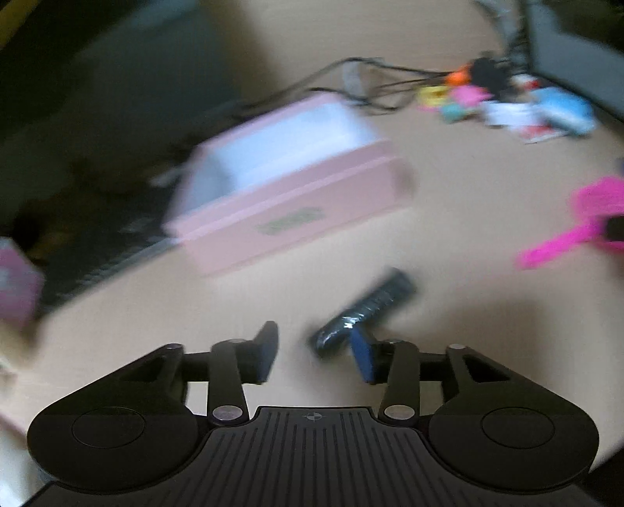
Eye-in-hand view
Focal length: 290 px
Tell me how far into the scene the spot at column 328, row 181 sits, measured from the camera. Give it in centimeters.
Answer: Around 21.4 centimeters.
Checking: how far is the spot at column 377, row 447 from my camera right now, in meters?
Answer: Around 0.049 meters.
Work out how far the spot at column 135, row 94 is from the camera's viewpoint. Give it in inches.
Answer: Around 12.0 inches.
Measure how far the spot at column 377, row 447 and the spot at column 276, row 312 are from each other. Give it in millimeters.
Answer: Around 165 millimeters.
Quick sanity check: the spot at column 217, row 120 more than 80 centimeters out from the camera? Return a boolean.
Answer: False
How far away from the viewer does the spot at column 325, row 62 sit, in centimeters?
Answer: Around 41.0 centimeters.
